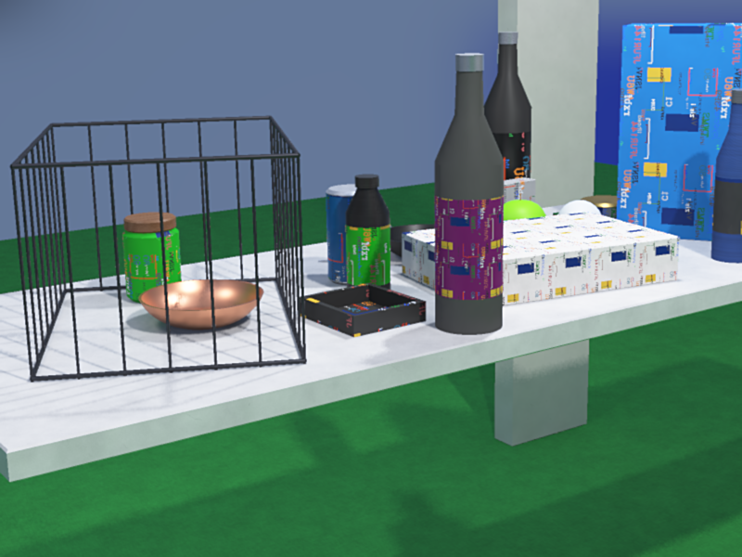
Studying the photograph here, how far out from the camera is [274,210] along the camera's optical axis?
1511 mm

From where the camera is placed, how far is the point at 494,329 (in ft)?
4.244

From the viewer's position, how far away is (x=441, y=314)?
51.00 inches

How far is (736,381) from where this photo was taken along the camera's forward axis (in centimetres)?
347.8

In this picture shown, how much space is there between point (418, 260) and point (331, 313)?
0.762 feet

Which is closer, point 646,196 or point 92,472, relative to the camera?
point 646,196

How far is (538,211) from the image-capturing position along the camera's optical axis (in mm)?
1651

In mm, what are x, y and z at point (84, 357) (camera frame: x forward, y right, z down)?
(1229, -301, 83)

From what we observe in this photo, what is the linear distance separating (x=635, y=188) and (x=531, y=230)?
0.287 metres

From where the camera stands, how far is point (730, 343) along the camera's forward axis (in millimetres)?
3834

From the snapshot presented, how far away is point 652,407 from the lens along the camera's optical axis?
3.278 m

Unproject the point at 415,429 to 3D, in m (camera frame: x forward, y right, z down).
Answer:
(3.145, 0.121, 0.405)

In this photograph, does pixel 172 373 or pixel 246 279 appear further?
pixel 246 279

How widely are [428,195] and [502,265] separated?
538.5 centimetres

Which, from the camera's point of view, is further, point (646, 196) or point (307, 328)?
point (646, 196)

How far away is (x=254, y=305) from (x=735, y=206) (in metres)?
0.680

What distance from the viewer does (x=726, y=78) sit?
166.2 cm
